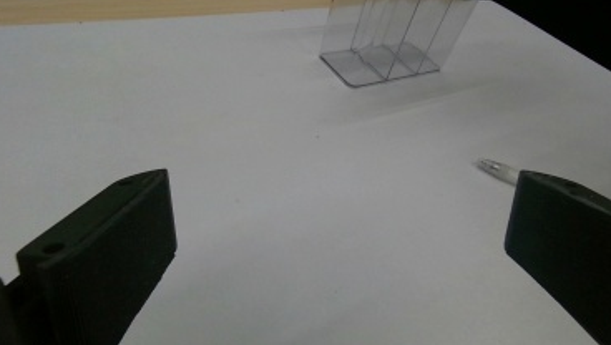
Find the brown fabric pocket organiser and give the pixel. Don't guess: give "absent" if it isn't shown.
absent
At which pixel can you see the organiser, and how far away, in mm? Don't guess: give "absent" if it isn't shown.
(397, 32), 331 mm
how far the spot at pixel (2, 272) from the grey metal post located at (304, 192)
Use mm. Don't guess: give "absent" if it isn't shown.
absent
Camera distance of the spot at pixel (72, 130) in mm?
239
